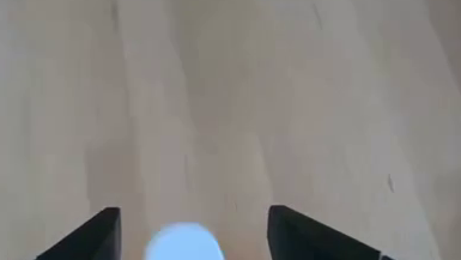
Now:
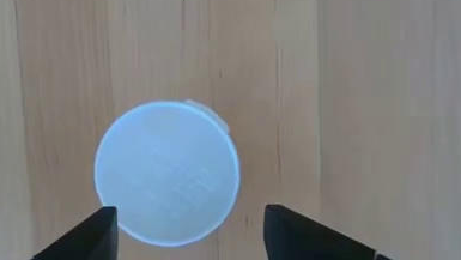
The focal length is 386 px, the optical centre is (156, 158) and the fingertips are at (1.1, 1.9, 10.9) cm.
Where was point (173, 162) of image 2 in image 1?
out of view
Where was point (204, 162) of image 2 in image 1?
[202, 258]
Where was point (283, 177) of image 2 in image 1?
out of view
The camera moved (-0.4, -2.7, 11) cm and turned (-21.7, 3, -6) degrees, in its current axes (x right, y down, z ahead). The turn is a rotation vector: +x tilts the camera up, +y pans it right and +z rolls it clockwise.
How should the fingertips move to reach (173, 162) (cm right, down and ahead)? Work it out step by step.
In image 1: out of view, so can't triangulate
Depth ≈ 9.9 cm
Right of the camera = (x - centre x) · depth / focal length = (173 - 156) · 9.9 / 386 = 0.4 cm
Down from the camera = (y - centre y) · depth / focal length = (162 - 158) · 9.9 / 386 = 0.1 cm
From the fingertips = (right, down, depth) - fingertips = (0.4, 0.1, 9.9) - (1.1, 1.9, 10.9) = (-0.7, -1.8, -1.0) cm
Would closing now pinch that exact spot? no
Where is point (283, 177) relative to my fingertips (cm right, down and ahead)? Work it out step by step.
In image 1: out of view, so can't triangulate
Depth ≈ 16.0 cm
Right of the camera = (x - centre x) · depth / focal length = (283 - 156) · 16.0 / 386 = 5.3 cm
Down from the camera = (y - centre y) · depth / focal length = (177 - 158) · 16.0 / 386 = 0.8 cm
From the fingertips = (right, down, depth) - fingertips = (5.3, 0.8, 16.0) - (1.1, 1.9, 10.9) = (4.2, -1.1, 5.1) cm
Would closing now pinch that exact spot? no
